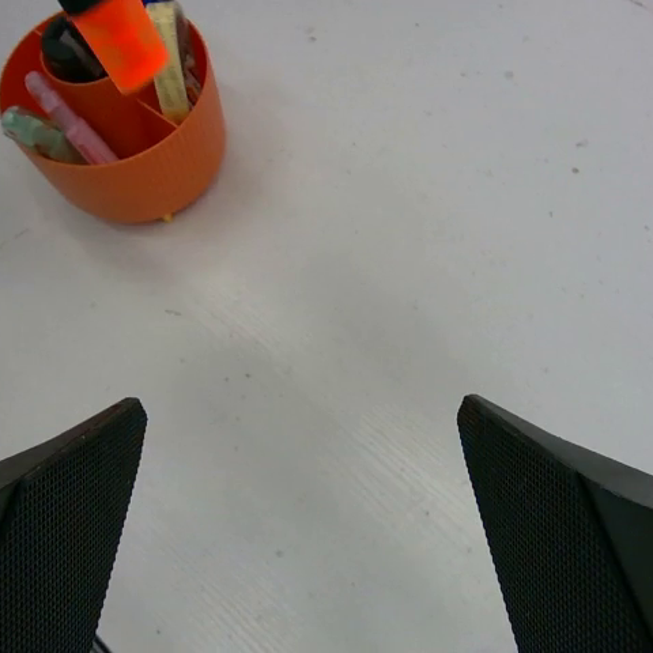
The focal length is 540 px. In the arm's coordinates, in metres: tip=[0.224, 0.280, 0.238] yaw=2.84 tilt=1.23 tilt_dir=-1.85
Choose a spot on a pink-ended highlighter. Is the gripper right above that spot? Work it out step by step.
Pink-ended highlighter: pixel (79, 132)
Spot straight below the gripper: (325, 478)
Gap right in the image ≈ -0.155 m
Gap up in the image ≈ 0.209 m
Image right, in the arm's axes = (cos(yaw), sin(yaw)) = (cos(2.84), sin(2.84)) = (-0.955, 0.297)
Image up, in the arm's axes = (-sin(yaw), cos(yaw)) = (-0.297, -0.955)
Move = gap right × image right + gap up × image up = -0.155 × (-0.955, 0.297) + 0.209 × (-0.297, -0.955) = (0.086, -0.246) m
Target = tip + move = (0.224, 0.280) + (0.086, -0.246) = (0.310, 0.034) m
Length of the move = √(0.086² + (-0.246)²) = 0.261 m
Lined up (within 0.02 m)? 0.261 ≥ 0.02, so no
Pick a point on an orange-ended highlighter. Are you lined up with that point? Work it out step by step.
Orange-ended highlighter: pixel (121, 34)
Spot straight below the gripper: (325, 478)
Gap right in the image ≈ -0.073 m
Gap up in the image ≈ 0.151 m
Image right, in the arm's axes = (cos(yaw), sin(yaw)) = (cos(2.84), sin(2.84)) = (-0.955, 0.297)
Image up, in the arm's axes = (-sin(yaw), cos(yaw)) = (-0.297, -0.955)
Move = gap right × image right + gap up × image up = -0.073 × (-0.955, 0.297) + 0.151 × (-0.297, -0.955) = (0.025, -0.166) m
Target = tip + move = (0.224, 0.280) + (0.025, -0.166) = (0.249, 0.114) m
Length of the move = √(0.025² + (-0.166)²) = 0.168 m
Lined up (within 0.02 m)? 0.168 ≥ 0.02, so no
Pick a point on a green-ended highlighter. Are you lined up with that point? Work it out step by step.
Green-ended highlighter: pixel (25, 128)
Spot straight below the gripper: (325, 478)
Gap right in the image ≈ -0.181 m
Gap up in the image ≈ 0.200 m
Image right, in the arm's axes = (cos(yaw), sin(yaw)) = (cos(2.84), sin(2.84)) = (-0.955, 0.297)
Image up, in the arm's axes = (-sin(yaw), cos(yaw)) = (-0.297, -0.955)
Move = gap right × image right + gap up × image up = -0.181 × (-0.955, 0.297) + 0.200 × (-0.297, -0.955) = (0.113, -0.245) m
Target = tip + move = (0.224, 0.280) + (0.113, -0.245) = (0.337, 0.035) m
Length of the move = √(0.113² + (-0.245)²) = 0.270 m
Lined up (within 0.02 m)? 0.270 ≥ 0.02, so no
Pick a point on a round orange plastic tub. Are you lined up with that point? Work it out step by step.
Round orange plastic tub: pixel (169, 162)
Spot straight below the gripper: (325, 478)
Gap right in the image ≈ -0.101 m
Gap up in the image ≈ 0.201 m
Image right, in the arm's axes = (cos(yaw), sin(yaw)) = (cos(2.84), sin(2.84)) = (-0.955, 0.297)
Image up, in the arm's axes = (-sin(yaw), cos(yaw)) = (-0.297, -0.955)
Move = gap right × image right + gap up × image up = -0.101 × (-0.955, 0.297) + 0.201 × (-0.297, -0.955) = (0.037, -0.222) m
Target = tip + move = (0.224, 0.280) + (0.037, -0.222) = (0.261, 0.058) m
Length of the move = √(0.037² + (-0.222)²) = 0.225 m
Lined up (within 0.02 m)? 0.225 ≥ 0.02, so no
